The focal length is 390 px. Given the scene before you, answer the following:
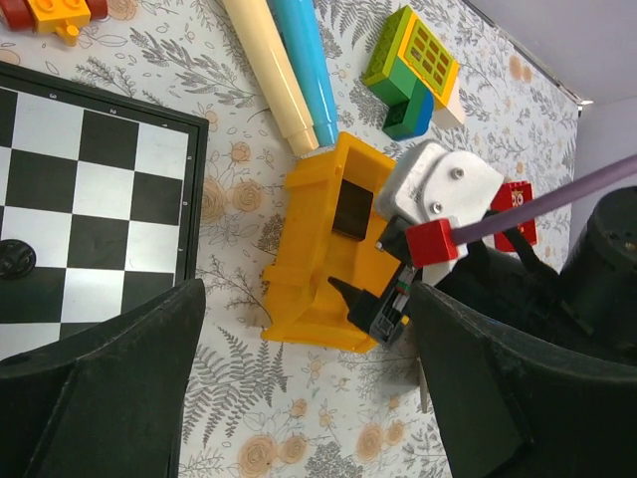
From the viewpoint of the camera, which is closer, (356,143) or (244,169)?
(356,143)

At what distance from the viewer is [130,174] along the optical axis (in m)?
0.275

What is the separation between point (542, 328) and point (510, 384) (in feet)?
0.523

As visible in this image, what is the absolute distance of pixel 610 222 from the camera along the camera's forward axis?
160 millimetres

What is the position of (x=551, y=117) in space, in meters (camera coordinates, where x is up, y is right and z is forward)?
(0.231, 0.443, 0.710)

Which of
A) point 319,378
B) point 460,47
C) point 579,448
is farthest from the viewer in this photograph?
point 460,47

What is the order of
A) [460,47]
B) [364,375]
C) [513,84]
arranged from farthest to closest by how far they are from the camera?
1. [513,84]
2. [460,47]
3. [364,375]

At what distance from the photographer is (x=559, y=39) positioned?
24.91 inches

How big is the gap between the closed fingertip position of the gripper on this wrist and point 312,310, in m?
0.223

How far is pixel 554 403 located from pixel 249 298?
0.307 meters

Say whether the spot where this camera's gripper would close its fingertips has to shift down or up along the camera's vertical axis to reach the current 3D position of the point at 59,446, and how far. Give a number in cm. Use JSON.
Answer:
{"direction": "down", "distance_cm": 1.7}

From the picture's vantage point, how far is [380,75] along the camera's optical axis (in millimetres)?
414

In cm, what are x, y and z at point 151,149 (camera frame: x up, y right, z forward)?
(6.7, -11.6, 28.3)

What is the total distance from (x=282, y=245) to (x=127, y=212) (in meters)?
0.137

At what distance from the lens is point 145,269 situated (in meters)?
0.281

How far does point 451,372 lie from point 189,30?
0.331 metres

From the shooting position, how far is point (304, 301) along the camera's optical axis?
0.979 ft

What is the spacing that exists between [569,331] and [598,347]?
0.014 m

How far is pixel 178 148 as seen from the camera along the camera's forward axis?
0.969ft

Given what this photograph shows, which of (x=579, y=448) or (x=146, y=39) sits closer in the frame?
(x=579, y=448)

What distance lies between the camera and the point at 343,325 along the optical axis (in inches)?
14.47

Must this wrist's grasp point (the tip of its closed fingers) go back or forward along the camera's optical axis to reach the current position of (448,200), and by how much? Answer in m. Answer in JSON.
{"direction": "forward", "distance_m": 0.032}

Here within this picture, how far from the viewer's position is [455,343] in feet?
0.344

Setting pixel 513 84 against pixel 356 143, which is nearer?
pixel 356 143

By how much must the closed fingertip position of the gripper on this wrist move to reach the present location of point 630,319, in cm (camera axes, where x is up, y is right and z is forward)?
(-1.5, 14.0, 1.8)

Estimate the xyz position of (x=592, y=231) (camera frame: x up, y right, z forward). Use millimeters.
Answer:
(5, 121, 165)

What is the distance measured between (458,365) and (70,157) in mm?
263
